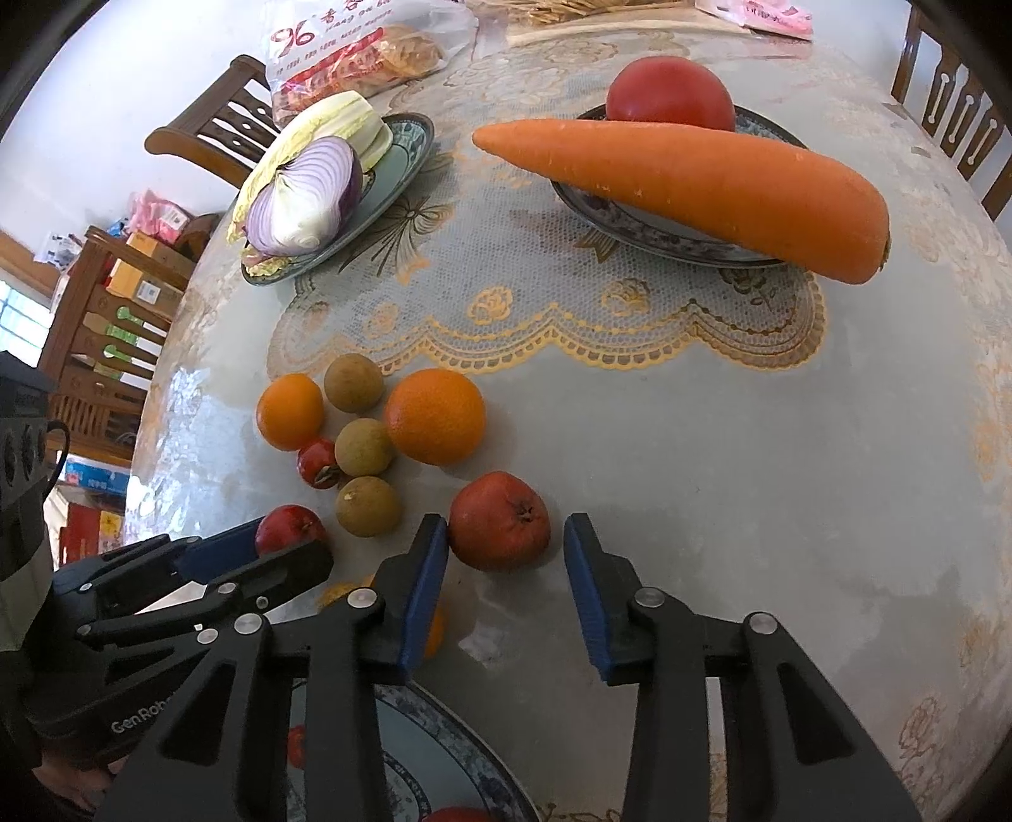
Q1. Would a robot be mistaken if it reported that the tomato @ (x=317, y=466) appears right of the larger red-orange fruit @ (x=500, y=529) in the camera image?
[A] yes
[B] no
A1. A

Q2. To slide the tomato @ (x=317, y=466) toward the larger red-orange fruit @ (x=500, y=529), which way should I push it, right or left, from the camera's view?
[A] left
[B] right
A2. B

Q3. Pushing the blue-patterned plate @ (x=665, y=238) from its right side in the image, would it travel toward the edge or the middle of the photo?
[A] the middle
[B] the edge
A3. A

